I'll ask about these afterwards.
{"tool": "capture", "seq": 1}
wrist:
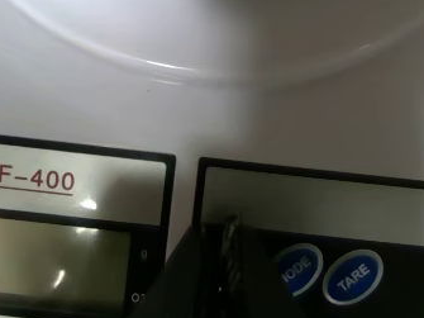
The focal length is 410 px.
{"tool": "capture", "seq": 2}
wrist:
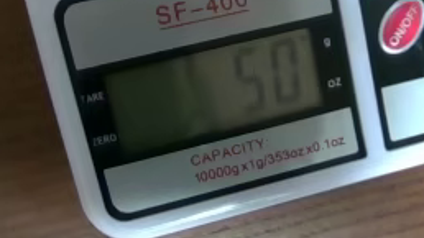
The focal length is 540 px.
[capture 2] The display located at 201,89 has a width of 2 cm.
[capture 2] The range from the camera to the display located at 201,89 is 13 cm.
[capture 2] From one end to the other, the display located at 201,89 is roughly 5 cm.
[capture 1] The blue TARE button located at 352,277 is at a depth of 10 cm.
